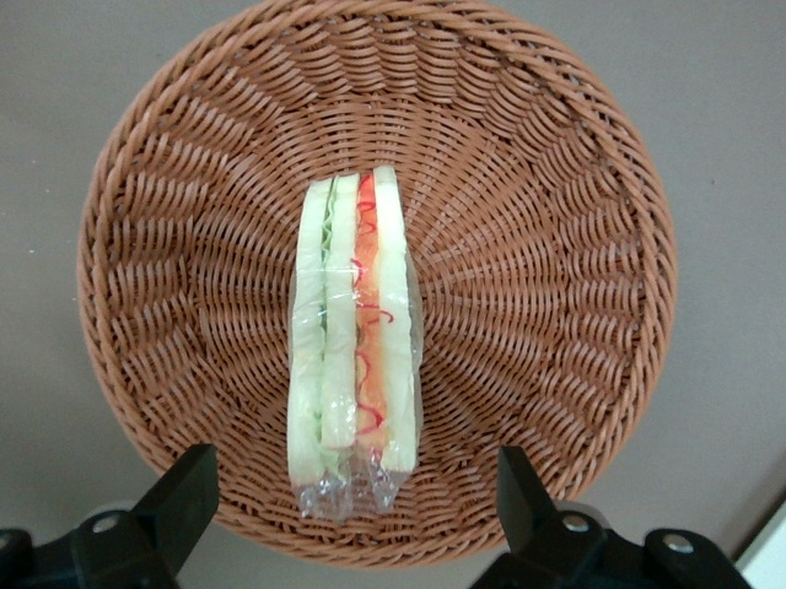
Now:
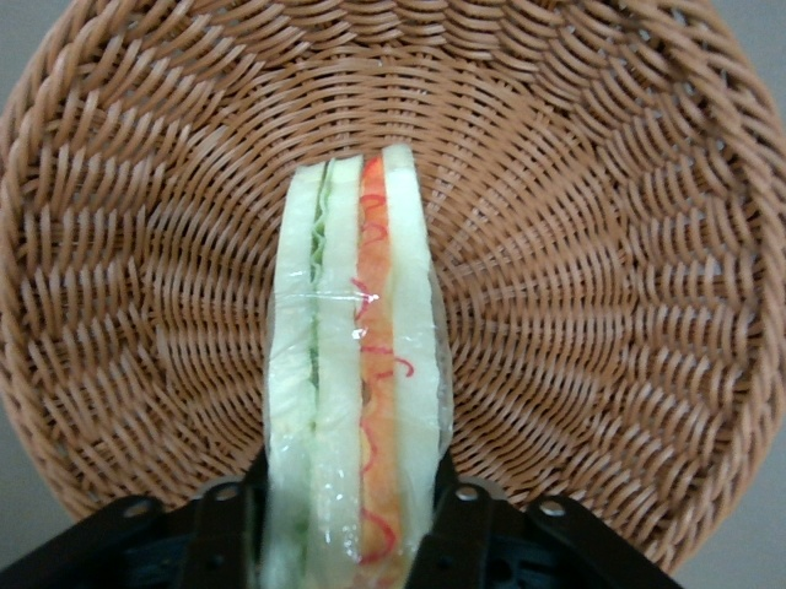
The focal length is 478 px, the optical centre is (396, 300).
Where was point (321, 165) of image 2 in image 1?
[328, 180]
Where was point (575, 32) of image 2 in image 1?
[507, 86]
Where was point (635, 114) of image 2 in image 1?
[554, 142]
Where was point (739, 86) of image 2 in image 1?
[617, 125]
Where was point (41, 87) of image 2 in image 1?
[132, 131]
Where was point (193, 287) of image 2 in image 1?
[229, 277]
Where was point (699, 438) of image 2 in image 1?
[611, 377]
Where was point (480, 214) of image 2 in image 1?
[447, 216]
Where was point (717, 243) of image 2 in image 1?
[615, 232]
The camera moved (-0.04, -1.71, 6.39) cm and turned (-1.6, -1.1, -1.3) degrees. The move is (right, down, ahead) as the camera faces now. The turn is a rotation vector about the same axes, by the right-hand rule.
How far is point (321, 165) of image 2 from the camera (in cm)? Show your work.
In image 1: (328, 180)
Lens distortion: small
Corrected for the turn = (328, 180) rotated by (1.6, 1.1, 1.3) degrees = (340, 165)
Shift in x = 340 - 321 = 19 px
Pixels from centre = 340 - 396 = -56 px
Depth = (focal length × move right - pixels from centre × move ahead) / shift = (478 × (-0.04) - (-56) × 6.39) / 19 = (-19.12 - (-357.84)) / 19 = 338.72 / 19 = 17.8 cm
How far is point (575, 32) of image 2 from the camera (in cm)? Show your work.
In image 1: (507, 86)
Lens distortion: small
Corrected for the turn = (507, 86) rotated by (1.6, 1.1, 1.3) degrees = (523, 71)
Shift in x = 523 - 575 = -52 px
Pixels from centre = 523 - 396 = 127 px
Depth = (focal length × move right - pixels from centre × move ahead) / shift = (478 × (-0.04) - 127 × 6.39) / (-52) = (-19.12 - 811.53) / (-52) = -830.65 / (-52) = 16.0 cm
